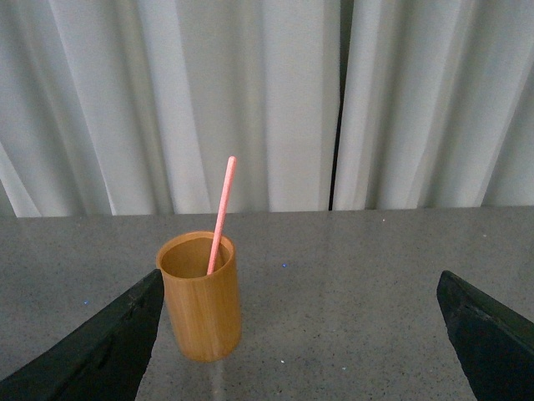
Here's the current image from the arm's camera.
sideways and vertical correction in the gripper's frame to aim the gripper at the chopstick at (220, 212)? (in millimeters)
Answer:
59 to the left, then 118 down
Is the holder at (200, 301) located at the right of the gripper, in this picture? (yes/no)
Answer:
No
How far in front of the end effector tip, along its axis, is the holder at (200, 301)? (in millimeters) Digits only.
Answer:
156
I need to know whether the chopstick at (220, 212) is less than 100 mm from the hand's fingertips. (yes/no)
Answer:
No
